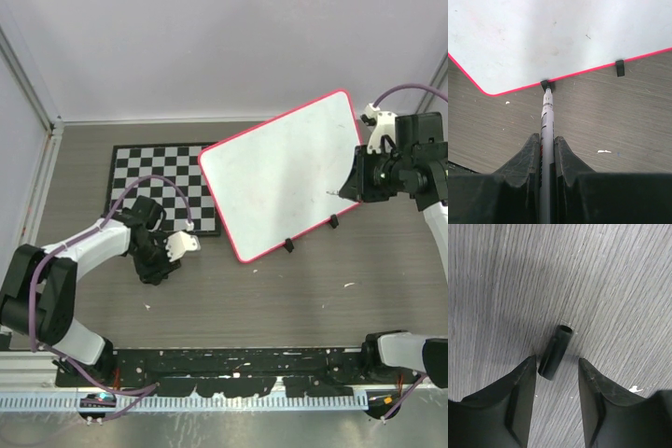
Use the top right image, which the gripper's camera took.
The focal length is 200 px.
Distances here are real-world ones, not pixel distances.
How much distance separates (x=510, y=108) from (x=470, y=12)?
212 mm

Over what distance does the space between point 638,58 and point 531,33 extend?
20.3cm

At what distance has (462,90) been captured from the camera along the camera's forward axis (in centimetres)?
46.9

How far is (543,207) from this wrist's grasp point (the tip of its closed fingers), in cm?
6.1

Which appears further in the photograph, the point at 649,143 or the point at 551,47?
the point at 649,143

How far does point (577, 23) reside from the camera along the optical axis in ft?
0.991

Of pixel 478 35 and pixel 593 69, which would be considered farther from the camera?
pixel 593 69

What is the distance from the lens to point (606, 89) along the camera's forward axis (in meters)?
0.401

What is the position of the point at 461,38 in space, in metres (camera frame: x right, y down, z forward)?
(-0.158, -0.118, 0.318)

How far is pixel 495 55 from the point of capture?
1.128 feet

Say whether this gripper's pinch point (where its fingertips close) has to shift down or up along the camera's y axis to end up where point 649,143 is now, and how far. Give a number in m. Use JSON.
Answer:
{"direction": "down", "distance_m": 0.042}

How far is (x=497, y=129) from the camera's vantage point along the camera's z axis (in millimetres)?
464

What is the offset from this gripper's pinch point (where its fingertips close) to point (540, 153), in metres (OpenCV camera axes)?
(-0.003, 0.005, -0.027)

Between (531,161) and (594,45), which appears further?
(594,45)

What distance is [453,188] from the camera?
32 millimetres

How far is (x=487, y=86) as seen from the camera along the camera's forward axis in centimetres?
40.3

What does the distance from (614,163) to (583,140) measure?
77mm

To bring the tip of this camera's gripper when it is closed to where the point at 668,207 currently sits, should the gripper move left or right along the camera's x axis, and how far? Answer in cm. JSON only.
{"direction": "right", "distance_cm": 2.6}

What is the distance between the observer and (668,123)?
386mm

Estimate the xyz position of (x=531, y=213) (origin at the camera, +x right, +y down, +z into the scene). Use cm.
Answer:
(-1.1, 3.9, 7.7)

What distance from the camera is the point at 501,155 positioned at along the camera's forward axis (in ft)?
1.545

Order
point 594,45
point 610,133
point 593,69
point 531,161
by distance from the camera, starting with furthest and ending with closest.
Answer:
point 610,133
point 593,69
point 594,45
point 531,161

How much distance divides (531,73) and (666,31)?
231mm

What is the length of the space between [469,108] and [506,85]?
5.46 inches

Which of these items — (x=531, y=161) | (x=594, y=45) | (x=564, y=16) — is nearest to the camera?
(x=531, y=161)

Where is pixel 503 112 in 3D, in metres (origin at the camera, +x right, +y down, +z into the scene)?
(-0.128, 0.001, 0.455)

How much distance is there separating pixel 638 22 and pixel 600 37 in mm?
56
